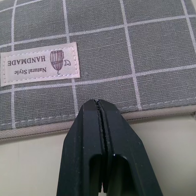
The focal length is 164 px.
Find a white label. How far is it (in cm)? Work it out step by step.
Pixel: (39, 64)
Opposite edges: (0, 68), (78, 59)
Span in the image = sqrt((78 - 0)**2 + (68 - 59)**2) = 79 px
True span ~ 5.6 cm
Distance from the camera = focal length * true span / span in the image = 164 * 5.6 / 79 = 11.6 cm
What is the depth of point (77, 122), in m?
0.074
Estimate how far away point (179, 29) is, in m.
0.103
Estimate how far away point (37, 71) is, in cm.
10.9
